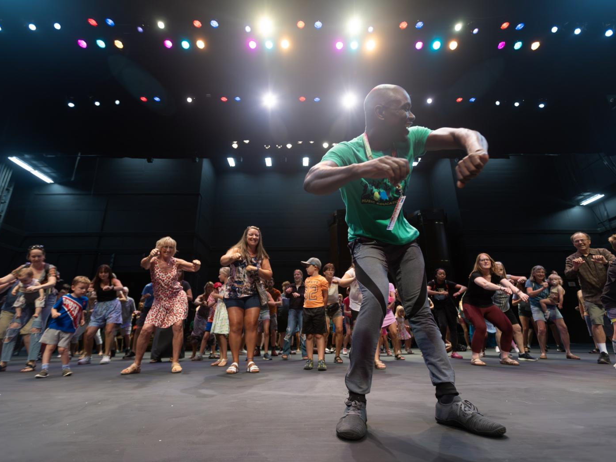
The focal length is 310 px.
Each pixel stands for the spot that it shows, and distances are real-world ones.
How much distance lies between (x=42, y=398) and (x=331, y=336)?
370 inches

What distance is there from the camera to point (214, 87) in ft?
24.1

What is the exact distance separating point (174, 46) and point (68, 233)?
414 inches

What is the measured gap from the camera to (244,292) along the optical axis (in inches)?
155

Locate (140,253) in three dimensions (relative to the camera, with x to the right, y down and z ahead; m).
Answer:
(-6.89, 0.91, 12.68)

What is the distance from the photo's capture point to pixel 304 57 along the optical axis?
6.87 metres

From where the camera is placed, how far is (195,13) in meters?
5.97

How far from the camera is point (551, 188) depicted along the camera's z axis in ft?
46.4

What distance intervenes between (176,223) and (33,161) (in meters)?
5.84

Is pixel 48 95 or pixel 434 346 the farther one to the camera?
pixel 48 95

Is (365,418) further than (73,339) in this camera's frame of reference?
No

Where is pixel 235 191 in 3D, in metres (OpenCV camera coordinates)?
(-3.62, -1.99, 15.40)

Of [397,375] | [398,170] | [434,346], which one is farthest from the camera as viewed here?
[397,375]

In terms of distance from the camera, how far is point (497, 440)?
52.3 inches

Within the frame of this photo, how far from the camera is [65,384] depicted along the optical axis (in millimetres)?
3237

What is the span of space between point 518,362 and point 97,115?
10.5 m

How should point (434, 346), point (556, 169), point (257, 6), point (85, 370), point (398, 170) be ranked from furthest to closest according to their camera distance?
point (556, 169) → point (257, 6) → point (85, 370) → point (434, 346) → point (398, 170)

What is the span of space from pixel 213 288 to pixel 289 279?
6.68 m

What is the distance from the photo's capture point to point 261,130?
28.0ft

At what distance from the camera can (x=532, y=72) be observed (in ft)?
23.3

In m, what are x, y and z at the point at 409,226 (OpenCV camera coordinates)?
(0.63, -0.03, 1.93)

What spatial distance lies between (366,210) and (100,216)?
14.7 metres

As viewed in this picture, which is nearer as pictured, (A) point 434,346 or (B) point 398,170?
(B) point 398,170
